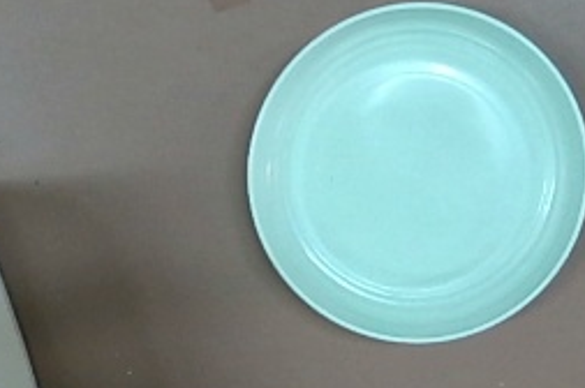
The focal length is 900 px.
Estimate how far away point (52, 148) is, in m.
0.555
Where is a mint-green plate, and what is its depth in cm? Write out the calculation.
Location: (421, 172)
Endpoints: (419, 3), (419, 340)
Size in pixels = 340 - 3 = 337 px
Physical size ≈ 19.9 cm
Distance from the camera = focal length · physical size / size in pixels = 900 · 19.9 / 337 = 53.1 cm
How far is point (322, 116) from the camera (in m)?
0.532
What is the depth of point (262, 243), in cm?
55.9
